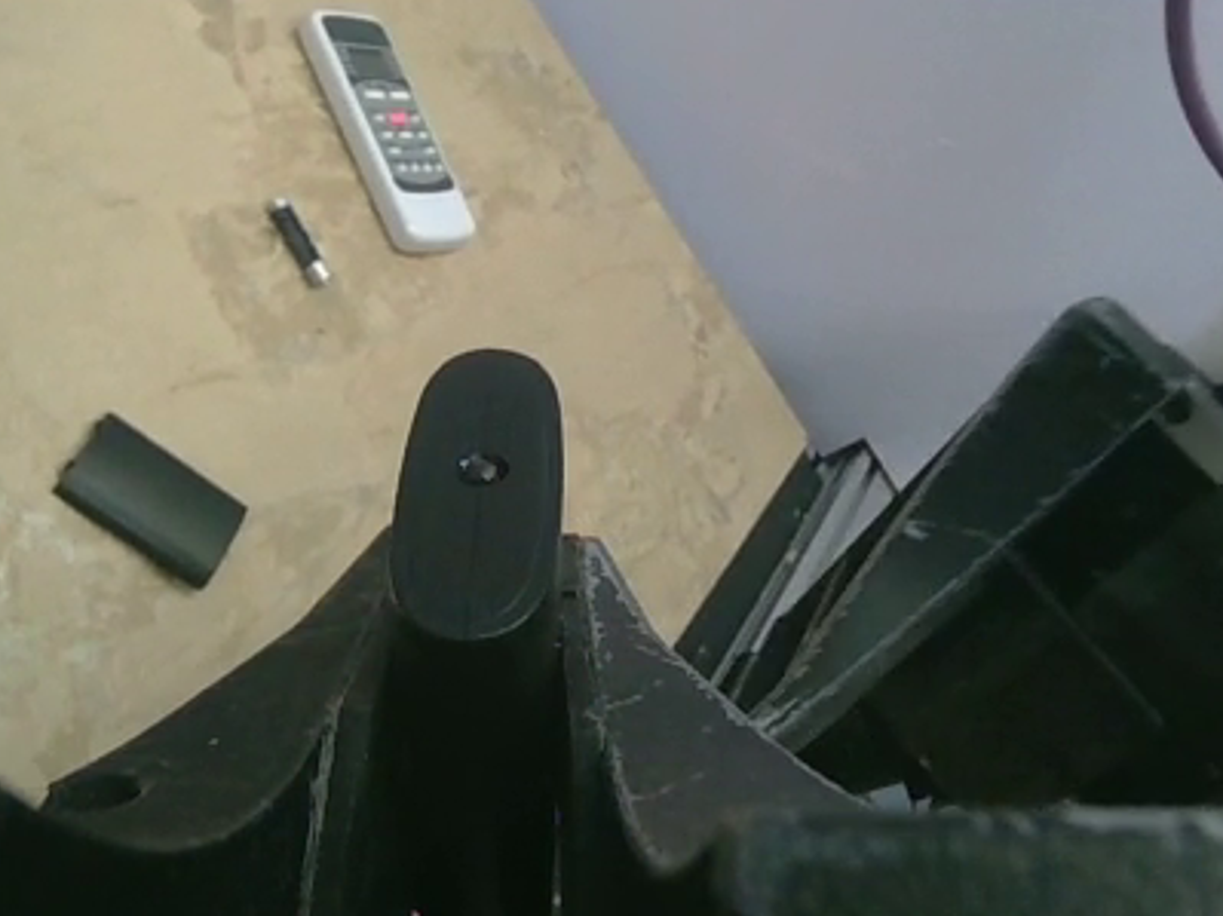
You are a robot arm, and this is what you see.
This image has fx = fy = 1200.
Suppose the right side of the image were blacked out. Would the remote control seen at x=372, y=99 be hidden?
no
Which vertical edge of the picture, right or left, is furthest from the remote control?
right
